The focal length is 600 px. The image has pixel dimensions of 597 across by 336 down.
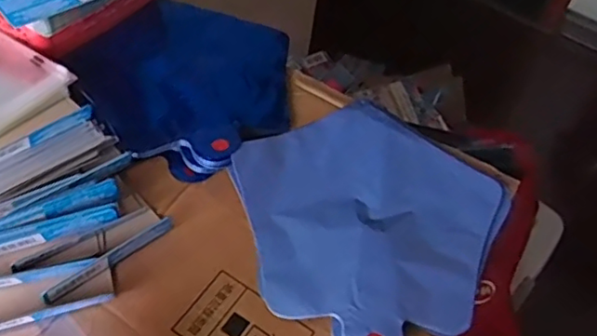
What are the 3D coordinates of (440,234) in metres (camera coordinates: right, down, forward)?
(0.126, 0.059, 0.541)

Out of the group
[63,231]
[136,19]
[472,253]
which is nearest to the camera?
[63,231]

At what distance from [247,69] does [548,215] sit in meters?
0.78

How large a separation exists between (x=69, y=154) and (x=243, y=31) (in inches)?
10.09

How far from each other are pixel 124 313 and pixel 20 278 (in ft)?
0.27

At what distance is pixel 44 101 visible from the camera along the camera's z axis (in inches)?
22.02

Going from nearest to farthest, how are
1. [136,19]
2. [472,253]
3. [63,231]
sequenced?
1. [63,231]
2. [472,253]
3. [136,19]

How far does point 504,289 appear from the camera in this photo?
900 millimetres

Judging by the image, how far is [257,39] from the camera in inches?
26.16

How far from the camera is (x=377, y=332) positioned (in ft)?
1.49

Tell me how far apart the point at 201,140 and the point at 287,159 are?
8.3 cm

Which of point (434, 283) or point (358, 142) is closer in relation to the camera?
point (434, 283)

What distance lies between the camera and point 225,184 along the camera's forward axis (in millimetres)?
543

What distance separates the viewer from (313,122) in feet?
1.96

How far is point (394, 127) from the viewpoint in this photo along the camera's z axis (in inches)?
23.84

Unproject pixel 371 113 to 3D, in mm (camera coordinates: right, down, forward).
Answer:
(74, -56, 624)

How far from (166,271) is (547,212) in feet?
2.91

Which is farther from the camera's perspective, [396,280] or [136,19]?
[136,19]

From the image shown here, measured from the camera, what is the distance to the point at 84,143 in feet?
1.72

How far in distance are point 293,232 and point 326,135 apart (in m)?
0.12

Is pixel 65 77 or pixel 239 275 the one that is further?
pixel 65 77

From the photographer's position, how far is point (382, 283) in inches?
19.05

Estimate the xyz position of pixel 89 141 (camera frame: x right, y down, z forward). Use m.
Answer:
(-0.186, -0.023, 0.526)
